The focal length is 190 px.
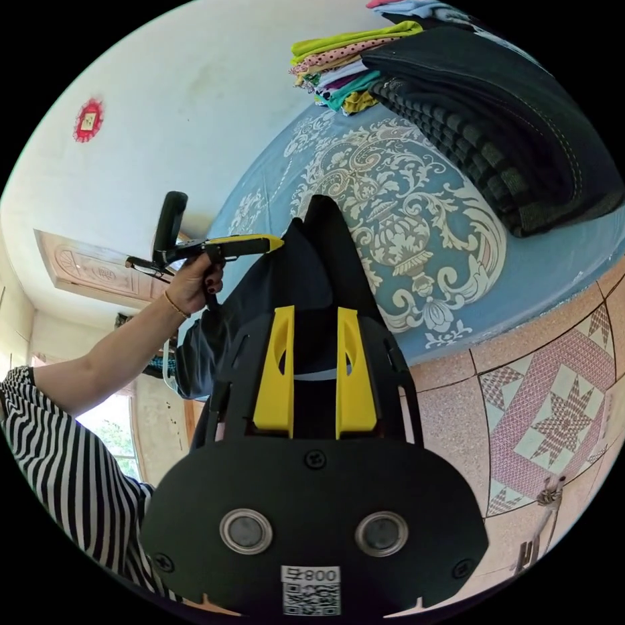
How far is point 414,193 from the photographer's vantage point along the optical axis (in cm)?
16.7

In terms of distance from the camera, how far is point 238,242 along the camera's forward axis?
250 mm

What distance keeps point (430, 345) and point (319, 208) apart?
23.2 centimetres

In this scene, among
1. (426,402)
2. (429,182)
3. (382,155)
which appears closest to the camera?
(429,182)

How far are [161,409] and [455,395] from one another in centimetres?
347.0

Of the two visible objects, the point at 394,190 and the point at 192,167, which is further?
the point at 192,167

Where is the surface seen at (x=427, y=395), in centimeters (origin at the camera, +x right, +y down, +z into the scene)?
(38.6, 27.8, 52.9)

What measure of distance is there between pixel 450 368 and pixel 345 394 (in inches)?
24.50

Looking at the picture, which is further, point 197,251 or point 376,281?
point 197,251

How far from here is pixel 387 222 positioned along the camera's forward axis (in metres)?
0.187

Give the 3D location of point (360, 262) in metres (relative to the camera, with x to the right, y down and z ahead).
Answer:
(0.052, -0.055, 0.199)

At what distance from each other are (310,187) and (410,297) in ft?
0.950

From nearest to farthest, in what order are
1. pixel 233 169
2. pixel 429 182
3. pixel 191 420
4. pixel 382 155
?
pixel 429 182 < pixel 382 155 < pixel 233 169 < pixel 191 420

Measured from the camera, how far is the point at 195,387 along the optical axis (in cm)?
59.3

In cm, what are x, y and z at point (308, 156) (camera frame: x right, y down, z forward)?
(-1.0, -36.8, 35.7)

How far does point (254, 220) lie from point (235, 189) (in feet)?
1.633

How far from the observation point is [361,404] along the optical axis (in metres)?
0.065

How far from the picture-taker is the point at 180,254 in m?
0.224

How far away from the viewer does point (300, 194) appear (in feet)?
1.100

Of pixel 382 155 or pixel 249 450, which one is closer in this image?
pixel 249 450

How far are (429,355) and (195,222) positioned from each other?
4.239 feet

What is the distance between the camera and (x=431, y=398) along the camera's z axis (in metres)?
0.515

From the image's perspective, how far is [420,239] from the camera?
0.517 feet
